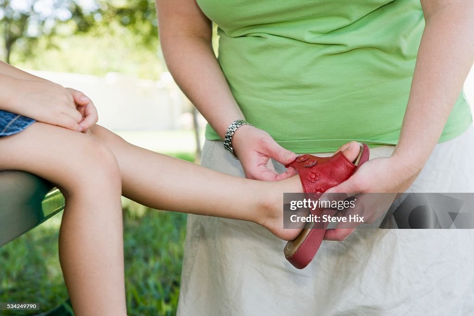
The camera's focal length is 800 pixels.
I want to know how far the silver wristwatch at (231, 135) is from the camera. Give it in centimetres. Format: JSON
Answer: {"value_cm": 125.6}
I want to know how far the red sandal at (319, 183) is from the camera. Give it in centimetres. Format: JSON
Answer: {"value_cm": 114.3}
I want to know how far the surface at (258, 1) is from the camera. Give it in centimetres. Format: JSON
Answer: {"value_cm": 122.0}
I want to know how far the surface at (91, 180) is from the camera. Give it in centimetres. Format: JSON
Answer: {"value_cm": 102.2}
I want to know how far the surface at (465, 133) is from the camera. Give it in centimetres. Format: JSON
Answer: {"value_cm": 125.2}
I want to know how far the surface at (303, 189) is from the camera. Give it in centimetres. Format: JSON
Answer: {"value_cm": 114.8}
